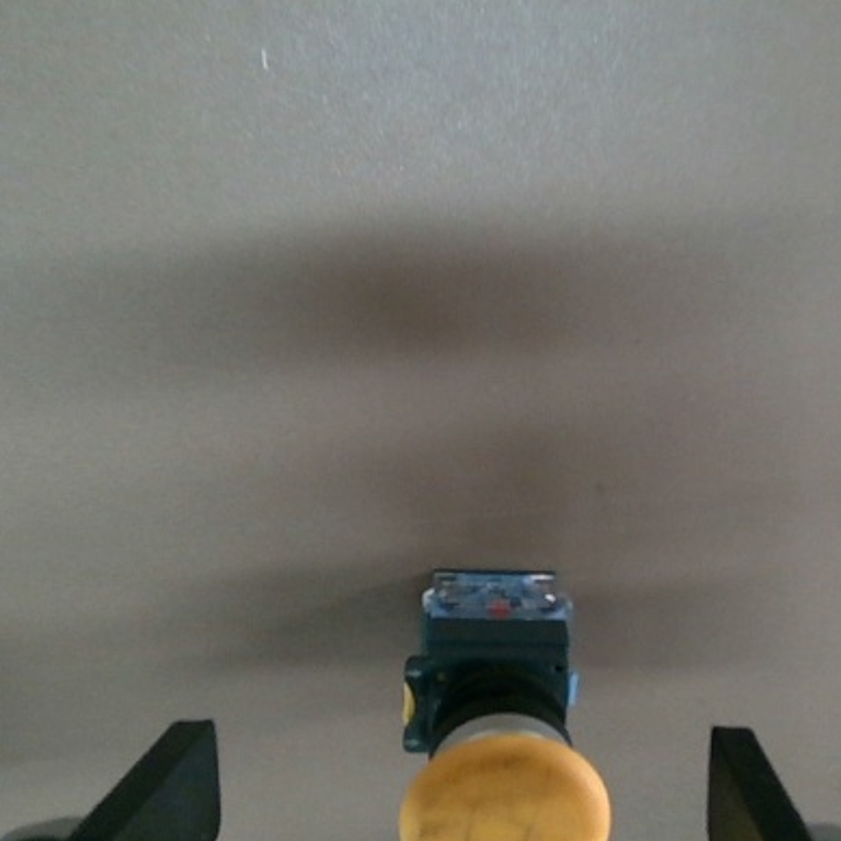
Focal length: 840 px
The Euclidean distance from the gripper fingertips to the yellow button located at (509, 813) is 1.8cm.
